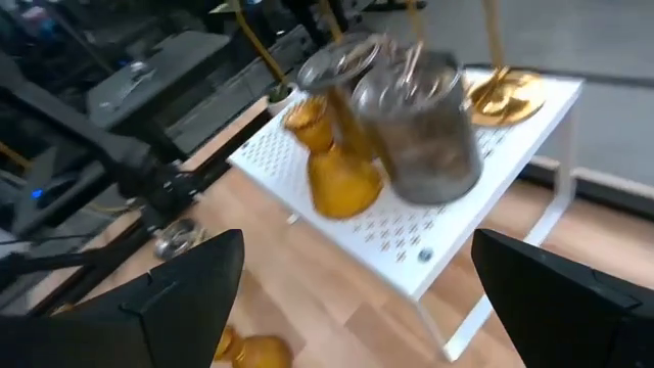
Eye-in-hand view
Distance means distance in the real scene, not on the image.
distance the point at (491,354) to the point at (203,122):
352.6 cm
distance the point at (483,127) to the point at (380,77):
10.9 cm
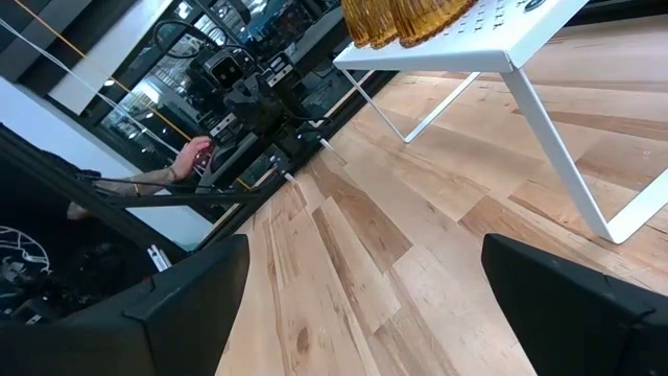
distance the point at (100,44) to the point at (643,338):
383.9 cm
distance the point at (332,284) to the point at (64,84):
373.4 cm
